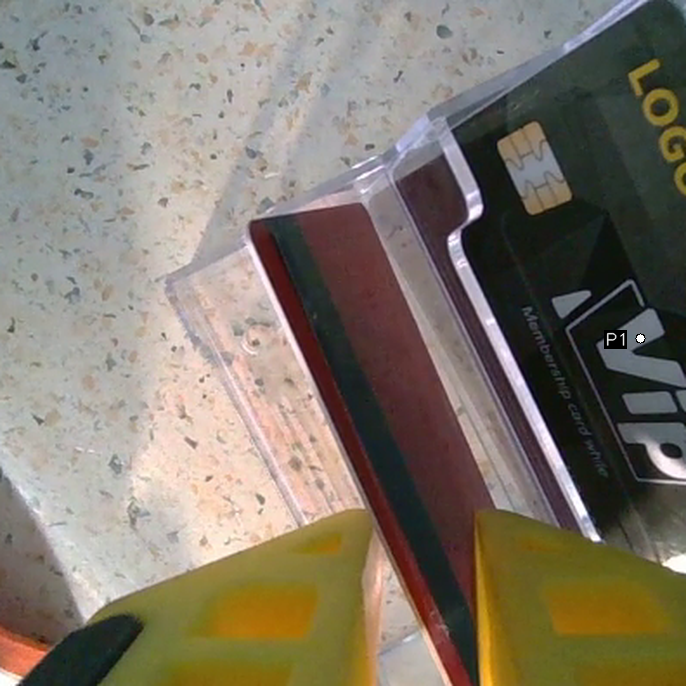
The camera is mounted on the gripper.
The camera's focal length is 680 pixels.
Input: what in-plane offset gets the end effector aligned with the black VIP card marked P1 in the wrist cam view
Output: right by 2.6cm / up by 3.0cm
